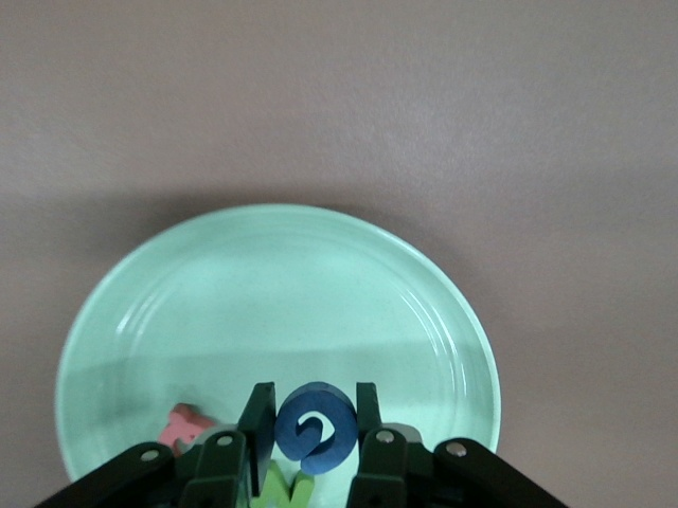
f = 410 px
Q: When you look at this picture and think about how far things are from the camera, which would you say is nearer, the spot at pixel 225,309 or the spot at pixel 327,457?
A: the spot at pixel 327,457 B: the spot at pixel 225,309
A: A
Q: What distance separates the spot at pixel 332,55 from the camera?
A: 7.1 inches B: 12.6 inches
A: A
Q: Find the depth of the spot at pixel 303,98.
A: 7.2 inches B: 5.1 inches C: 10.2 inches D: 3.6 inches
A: A
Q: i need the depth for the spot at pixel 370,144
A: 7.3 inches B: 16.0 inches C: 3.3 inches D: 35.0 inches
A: A
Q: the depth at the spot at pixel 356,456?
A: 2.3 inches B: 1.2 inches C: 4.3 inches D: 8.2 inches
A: D
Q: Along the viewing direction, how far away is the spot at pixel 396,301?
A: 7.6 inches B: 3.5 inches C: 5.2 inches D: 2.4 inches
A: A
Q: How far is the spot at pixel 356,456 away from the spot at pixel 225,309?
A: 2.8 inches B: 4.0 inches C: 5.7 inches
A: B
